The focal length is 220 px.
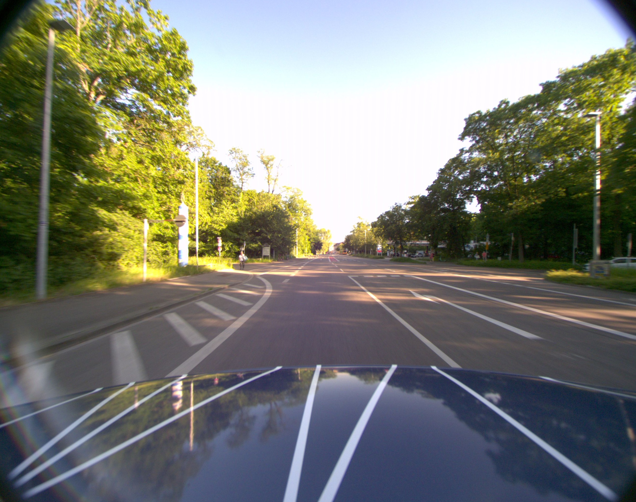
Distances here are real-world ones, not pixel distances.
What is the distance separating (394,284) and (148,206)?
17.3m

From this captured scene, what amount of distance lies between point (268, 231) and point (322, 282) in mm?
25025

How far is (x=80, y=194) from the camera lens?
9.34 metres

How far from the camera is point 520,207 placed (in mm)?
22951

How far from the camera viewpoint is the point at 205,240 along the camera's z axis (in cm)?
3406

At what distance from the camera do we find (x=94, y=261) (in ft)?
36.2

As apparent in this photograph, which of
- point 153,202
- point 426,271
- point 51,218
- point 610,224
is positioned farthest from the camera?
point 610,224

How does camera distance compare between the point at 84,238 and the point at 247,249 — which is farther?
the point at 247,249

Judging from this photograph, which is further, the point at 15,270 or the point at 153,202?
the point at 153,202

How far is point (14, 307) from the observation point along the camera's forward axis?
6.32 meters

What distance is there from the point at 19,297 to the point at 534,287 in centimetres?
2071

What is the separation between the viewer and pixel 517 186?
25.1 meters

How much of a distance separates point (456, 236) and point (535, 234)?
9.33 m

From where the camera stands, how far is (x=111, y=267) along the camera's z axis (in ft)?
38.5

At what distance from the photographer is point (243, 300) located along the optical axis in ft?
26.7

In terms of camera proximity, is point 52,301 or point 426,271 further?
point 426,271

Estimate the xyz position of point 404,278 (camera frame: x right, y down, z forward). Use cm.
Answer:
(522, 152, 1373)

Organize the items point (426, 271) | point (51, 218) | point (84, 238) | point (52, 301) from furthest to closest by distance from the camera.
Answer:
point (426, 271), point (84, 238), point (51, 218), point (52, 301)

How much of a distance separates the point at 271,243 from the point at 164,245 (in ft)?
53.7

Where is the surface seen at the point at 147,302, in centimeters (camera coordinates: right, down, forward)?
(-569, 163, 738)

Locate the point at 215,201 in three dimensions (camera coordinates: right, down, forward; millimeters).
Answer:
(-20401, -10207, 44057)

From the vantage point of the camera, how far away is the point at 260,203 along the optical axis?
34599mm

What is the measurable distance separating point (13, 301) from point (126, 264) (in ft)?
18.8
